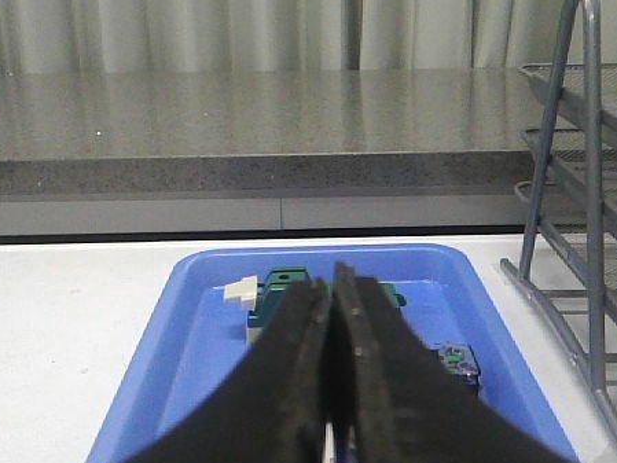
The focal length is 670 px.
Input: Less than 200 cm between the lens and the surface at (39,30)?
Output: yes
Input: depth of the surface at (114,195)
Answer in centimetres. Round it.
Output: It's roughly 73 cm from the lens.
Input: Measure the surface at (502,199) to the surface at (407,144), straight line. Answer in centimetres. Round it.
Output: Best guess: 12 cm.
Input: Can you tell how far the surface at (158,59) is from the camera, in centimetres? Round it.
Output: It's roughly 130 cm from the lens.
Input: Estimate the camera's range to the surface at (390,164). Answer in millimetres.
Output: 707 mm.
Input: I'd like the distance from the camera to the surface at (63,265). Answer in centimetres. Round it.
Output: The depth is 69 cm.
